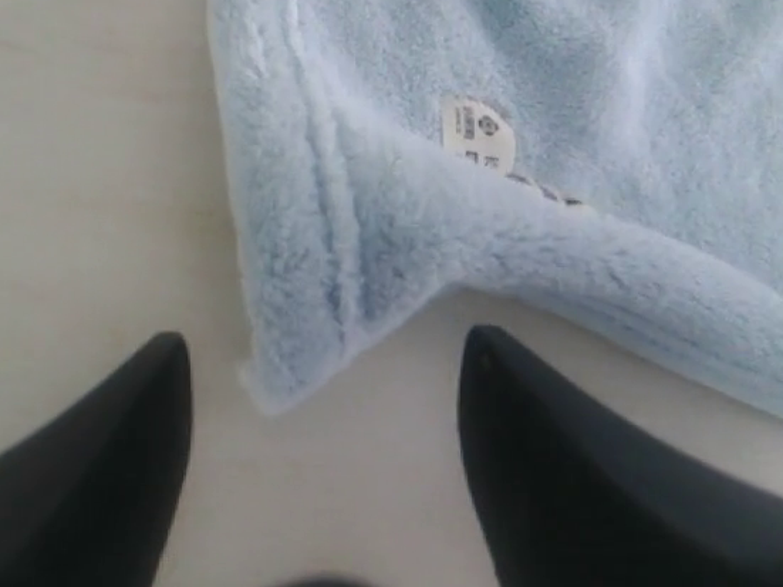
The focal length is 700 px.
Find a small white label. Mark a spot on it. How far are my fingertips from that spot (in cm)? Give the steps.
Where the fingertips would meet: pixel (336, 412), depth ≈ 12.0 cm
Small white label: pixel (479, 135), depth ≈ 18.3 cm
Forward = object depth - fingertip depth = 18.3 - 12.0 = 6.3 cm
Right of the fingertips ≈ 3.8 cm
Down from the fingertips ≈ -5.5 cm
Total distance = sqrt(forward^2 + right^2 + down^2) = sqrt(6.3^2 + 3.8^2 + (-5.5)^2) = 9.2 cm
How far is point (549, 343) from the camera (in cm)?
18.3
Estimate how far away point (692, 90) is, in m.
0.209
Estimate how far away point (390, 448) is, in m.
0.166
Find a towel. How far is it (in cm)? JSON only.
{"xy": [526, 108], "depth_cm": 19.0}
